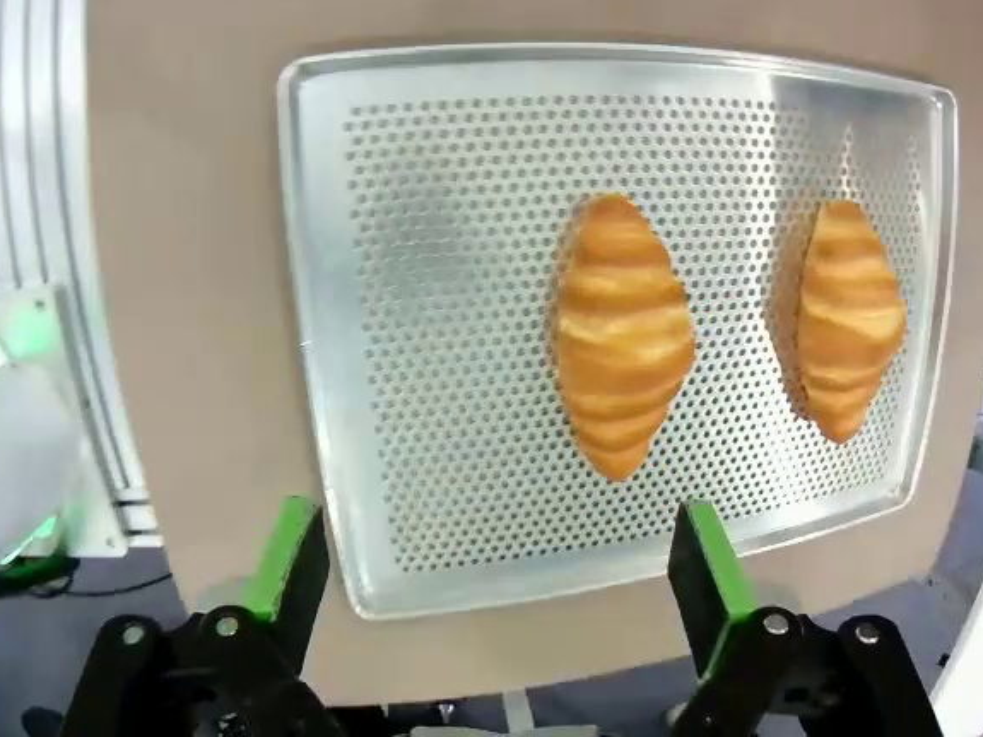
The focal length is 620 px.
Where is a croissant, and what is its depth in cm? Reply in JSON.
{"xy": [624, 336], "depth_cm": 27.4}
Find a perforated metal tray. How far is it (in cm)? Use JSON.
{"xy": [438, 165], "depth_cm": 28.6}
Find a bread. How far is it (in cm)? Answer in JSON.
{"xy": [852, 313], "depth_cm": 29.4}
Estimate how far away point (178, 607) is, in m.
1.310
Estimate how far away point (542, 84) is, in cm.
28.2
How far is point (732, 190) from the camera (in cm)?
31.1
